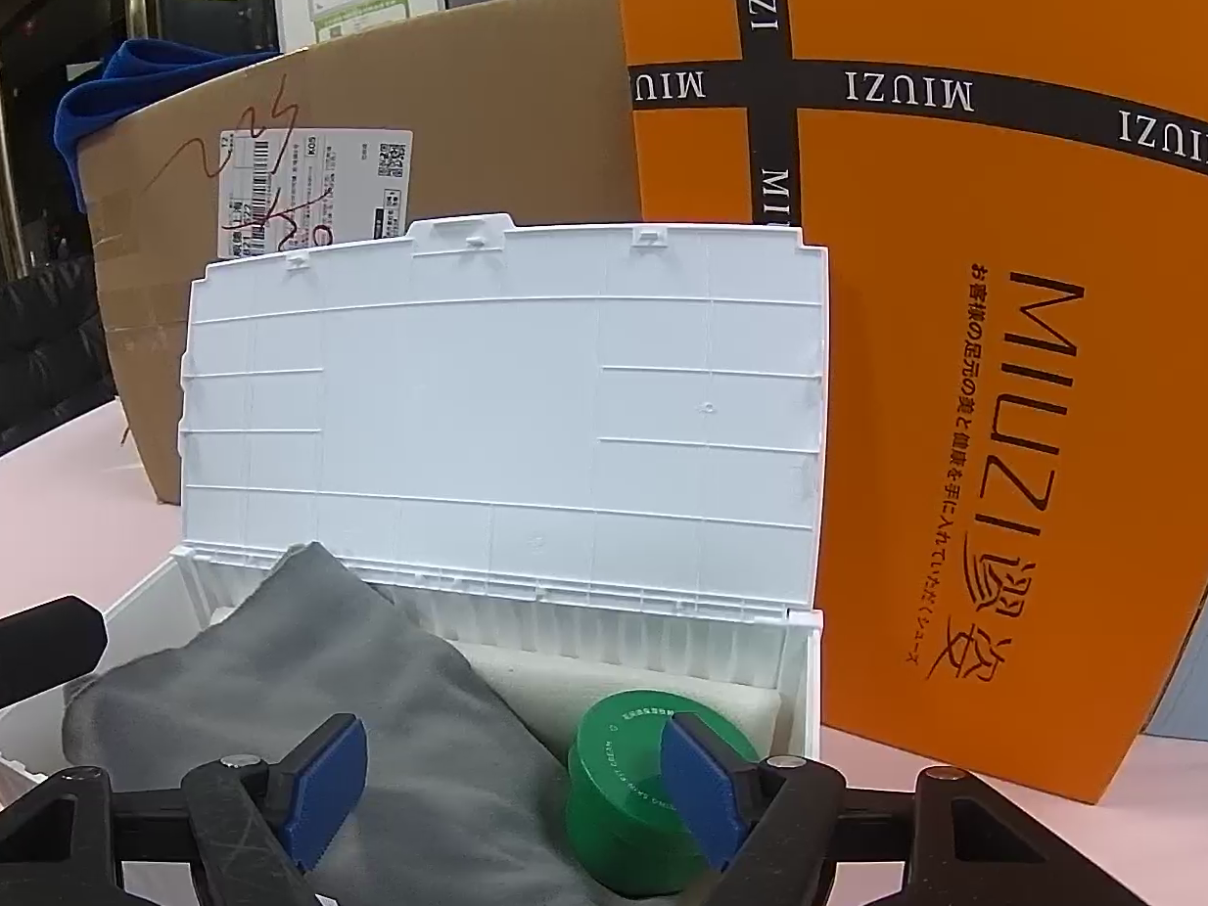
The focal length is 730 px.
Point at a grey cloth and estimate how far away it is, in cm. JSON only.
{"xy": [332, 643], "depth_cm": 20.4}
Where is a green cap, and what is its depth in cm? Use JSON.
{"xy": [630, 838], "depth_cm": 13.9}
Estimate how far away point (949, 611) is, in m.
0.21
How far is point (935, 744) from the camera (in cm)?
23.5
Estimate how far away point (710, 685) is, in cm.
18.5
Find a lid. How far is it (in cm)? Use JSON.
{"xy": [473, 404], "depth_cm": 20.3}
